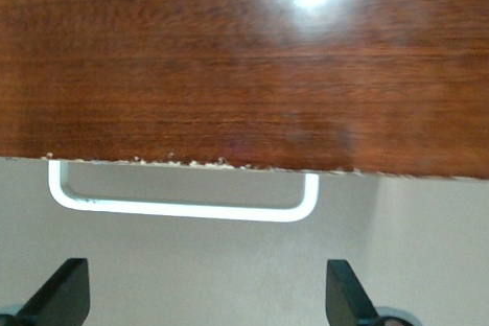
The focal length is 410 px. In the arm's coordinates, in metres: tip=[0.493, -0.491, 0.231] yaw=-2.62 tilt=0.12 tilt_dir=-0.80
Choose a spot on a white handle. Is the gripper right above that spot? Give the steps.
White handle: at (66, 196)
Going straight down, the gripper lands at: (230, 196)
Error right in the picture ≈ -0.166 m
Error up in the picture ≈ 0.002 m
Picture right, in the arm's axes = (cos(yaw), sin(yaw)) = (cos(-2.62), sin(-2.62)) = (-0.867, -0.498)
Picture up, in the arm's axes = (-sin(yaw), cos(yaw)) = (0.498, -0.867)
Move = error right * picture right + error up * picture up = -0.166 * (-0.867, -0.498) + 0.002 * (0.498, -0.867) = (0.145, 0.081) m
New position = tip + move = (0.493, -0.491) + (0.145, 0.081) = (0.638, -0.410) m
Length of the move = sqrt(0.145^2 + 0.081^2) = 0.166 m
Lined up (within 0.02 m)? 0.166 >= 0.02, so no
